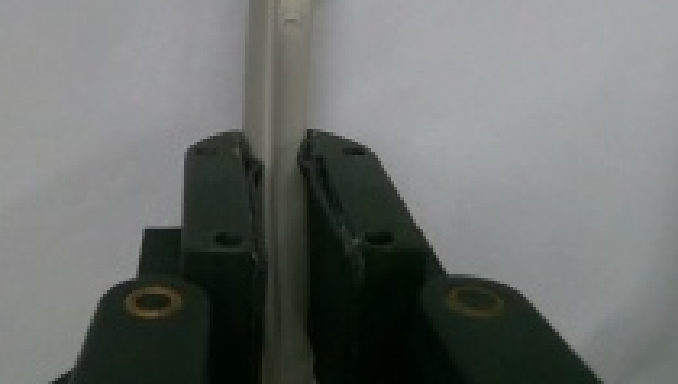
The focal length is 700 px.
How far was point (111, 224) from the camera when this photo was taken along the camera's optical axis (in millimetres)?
109

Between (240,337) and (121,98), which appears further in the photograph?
(121,98)

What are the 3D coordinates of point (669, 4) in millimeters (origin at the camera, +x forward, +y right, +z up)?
(129, 55, 32)

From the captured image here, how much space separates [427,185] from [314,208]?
3.4 cm

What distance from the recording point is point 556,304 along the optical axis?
11.9cm

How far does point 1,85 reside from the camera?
0.360 ft

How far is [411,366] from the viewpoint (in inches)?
3.10

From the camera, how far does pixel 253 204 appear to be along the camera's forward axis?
8.5 centimetres

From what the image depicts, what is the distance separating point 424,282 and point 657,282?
0.059 meters

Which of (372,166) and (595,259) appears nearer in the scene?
(372,166)

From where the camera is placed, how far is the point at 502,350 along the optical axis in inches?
2.72

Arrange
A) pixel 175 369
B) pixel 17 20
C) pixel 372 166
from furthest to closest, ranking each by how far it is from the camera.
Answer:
pixel 17 20
pixel 372 166
pixel 175 369

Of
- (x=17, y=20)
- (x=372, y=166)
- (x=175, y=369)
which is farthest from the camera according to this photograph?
(x=17, y=20)

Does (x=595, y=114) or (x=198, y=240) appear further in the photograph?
(x=595, y=114)

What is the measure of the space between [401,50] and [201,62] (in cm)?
3.4

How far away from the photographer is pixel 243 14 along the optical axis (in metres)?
0.111

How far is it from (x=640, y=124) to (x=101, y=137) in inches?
3.49

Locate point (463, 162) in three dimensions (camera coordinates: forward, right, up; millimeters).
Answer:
(120, 19, 5)

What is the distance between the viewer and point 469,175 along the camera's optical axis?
120 mm

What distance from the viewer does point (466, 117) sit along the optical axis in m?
0.121

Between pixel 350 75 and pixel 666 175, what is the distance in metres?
0.054

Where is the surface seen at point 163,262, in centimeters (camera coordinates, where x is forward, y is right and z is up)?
(8.3, -2.1, -0.9)
